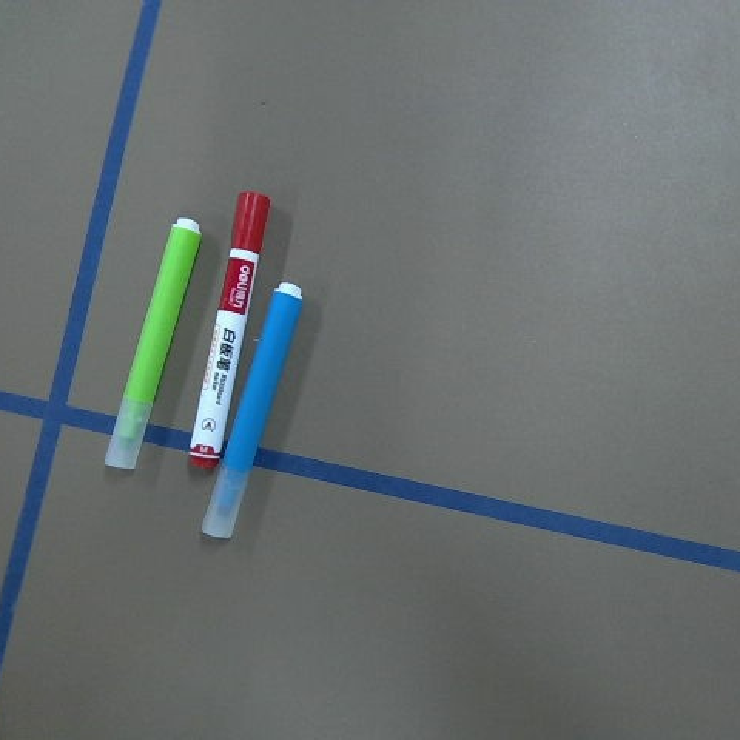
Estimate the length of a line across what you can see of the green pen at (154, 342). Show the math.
True size ~ 13.4 cm
Opposite edges: (118, 466), (190, 219)
Apparent size = sqrt((190 - 118)**2 + (466 - 219)**2) = 257 px
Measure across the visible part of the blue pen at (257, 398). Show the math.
True size ~ 13.4 cm
Opposite edges: (215, 535), (293, 283)
Apparent size = sqrt((293 - 215)**2 + (535 - 283)**2) = 264 px
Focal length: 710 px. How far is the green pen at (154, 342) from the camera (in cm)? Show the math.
Distance = focal length * true size / apparent size = 710 * 13.4 / 257 = 37.0 cm
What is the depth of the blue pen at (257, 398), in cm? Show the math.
Distance = focal length * true size / apparent size = 710 * 13.4 / 264 = 36.0 cm
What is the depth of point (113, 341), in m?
0.380
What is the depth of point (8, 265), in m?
0.384
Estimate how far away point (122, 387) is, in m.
0.378
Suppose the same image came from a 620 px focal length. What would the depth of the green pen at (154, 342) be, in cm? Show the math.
Distance = focal length * true size / apparent size = 620 * 13.4 / 257 = 32.3 cm
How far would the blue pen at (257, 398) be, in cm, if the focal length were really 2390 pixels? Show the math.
Distance = focal length * true size / apparent size = 2390 * 13.4 / 264 = 121.3 cm
